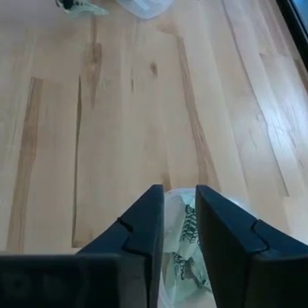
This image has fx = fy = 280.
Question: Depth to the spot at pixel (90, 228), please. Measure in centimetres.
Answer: That's 21.7 cm.

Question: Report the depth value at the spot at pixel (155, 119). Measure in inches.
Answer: About 11.4 in from the camera.

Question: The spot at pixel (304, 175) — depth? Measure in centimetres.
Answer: Close to 33.1 cm.

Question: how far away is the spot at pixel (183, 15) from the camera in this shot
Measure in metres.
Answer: The camera is 0.392 m from the spot at pixel (183, 15).

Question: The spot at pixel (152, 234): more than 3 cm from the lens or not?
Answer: Yes

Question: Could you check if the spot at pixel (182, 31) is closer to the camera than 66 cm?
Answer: Yes

